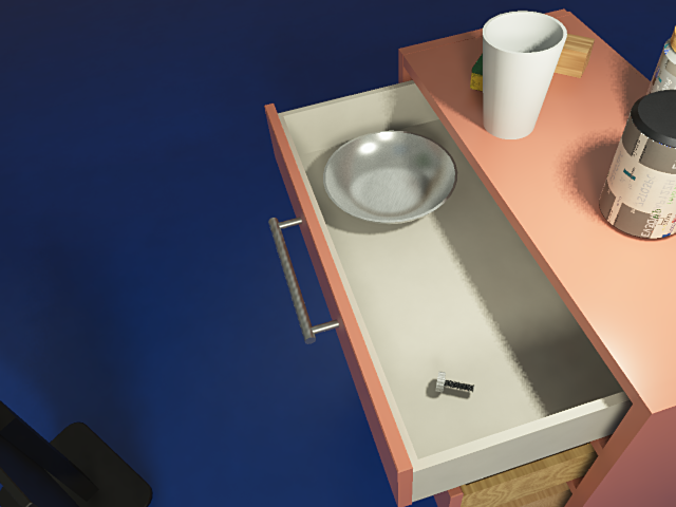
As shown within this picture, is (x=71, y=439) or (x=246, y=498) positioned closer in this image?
(x=246, y=498)

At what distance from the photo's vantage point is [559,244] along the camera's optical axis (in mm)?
532

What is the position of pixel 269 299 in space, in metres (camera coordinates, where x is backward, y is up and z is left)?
(-1.183, -0.092, 0.136)

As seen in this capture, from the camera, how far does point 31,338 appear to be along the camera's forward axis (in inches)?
46.05

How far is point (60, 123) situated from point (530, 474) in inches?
60.62

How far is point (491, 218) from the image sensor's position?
694 millimetres

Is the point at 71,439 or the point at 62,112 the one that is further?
the point at 62,112

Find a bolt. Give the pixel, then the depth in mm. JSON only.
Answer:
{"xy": [447, 382], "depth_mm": 550}

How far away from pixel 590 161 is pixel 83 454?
2.951 feet

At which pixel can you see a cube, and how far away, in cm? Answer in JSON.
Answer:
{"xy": [575, 55], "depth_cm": 67.0}

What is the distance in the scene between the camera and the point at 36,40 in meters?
1.933

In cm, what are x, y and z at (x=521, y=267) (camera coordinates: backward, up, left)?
(-64.4, -1.5, -19.9)

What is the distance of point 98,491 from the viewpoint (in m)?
0.953

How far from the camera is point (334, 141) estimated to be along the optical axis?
2.603 feet

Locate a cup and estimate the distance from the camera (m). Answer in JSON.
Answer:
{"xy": [517, 72], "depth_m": 0.556}

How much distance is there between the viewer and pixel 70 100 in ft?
5.553

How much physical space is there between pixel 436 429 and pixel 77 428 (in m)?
0.745

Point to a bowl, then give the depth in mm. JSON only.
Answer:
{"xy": [390, 176], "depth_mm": 747}

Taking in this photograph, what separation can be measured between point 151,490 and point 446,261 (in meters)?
0.631

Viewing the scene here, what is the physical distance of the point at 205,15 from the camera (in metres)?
1.948

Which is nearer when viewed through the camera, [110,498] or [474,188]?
[474,188]
